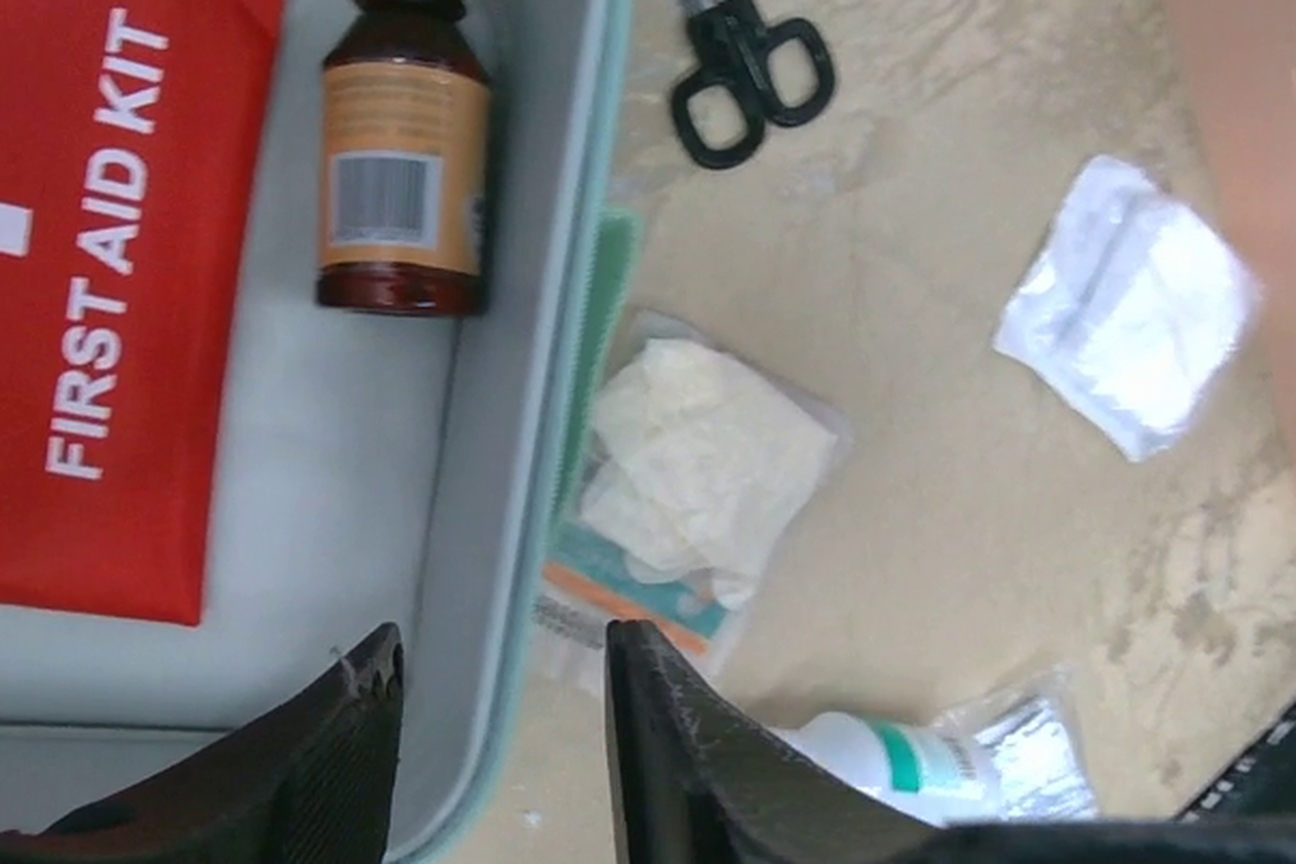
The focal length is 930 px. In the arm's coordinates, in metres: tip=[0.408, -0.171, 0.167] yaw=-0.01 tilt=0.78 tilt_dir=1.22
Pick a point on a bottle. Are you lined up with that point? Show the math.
Bottle: at (406, 93)
Spot straight below the gripper: (393, 520)
Error right in the image ≈ -0.003 m
Error up in the image ≈ 0.112 m
Image right, in the arm's axes = (cos(yaw), sin(yaw)) = (cos(-0.01), sin(-0.01)) = (1.000, -0.010)
Image up, in the arm's axes = (-sin(yaw), cos(yaw)) = (0.010, 1.000)
Move = error right × image right + error up × image up = -0.003 × (1.000, -0.010) + 0.112 × (0.010, 1.000) = (-0.002, 0.112) m
New position = tip + move = (0.408, -0.171) + (-0.002, 0.112) = (0.406, -0.059) m
Length of the move = √((-0.002)² + 0.112²) = 0.112 m
Lined up (within 0.02 m)? 0.112 ≥ 0.02, so no
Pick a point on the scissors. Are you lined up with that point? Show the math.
Scissors: at (734, 43)
Spot straight below the gripper: (393, 520)
Error right in the image ≈ 0.110 m
Error up in the image ≈ 0.153 m
Image right, in the arm's axes = (cos(yaw), sin(yaw)) = (cos(-0.01), sin(-0.01)) = (1.000, -0.010)
Image up, in the arm's axes = (-sin(yaw), cos(yaw)) = (0.010, 1.000)
Move = error right × image right + error up × image up = 0.110 × (1.000, -0.010) + 0.153 × (0.010, 1.000) = (0.112, 0.152) m
New position = tip + move = (0.408, -0.171) + (0.112, 0.152) = (0.520, -0.019) m
Length of the move = √(0.112² + 0.152²) = 0.189 m
Lined up (within 0.02 m)? 0.189 ≥ 0.02, so no
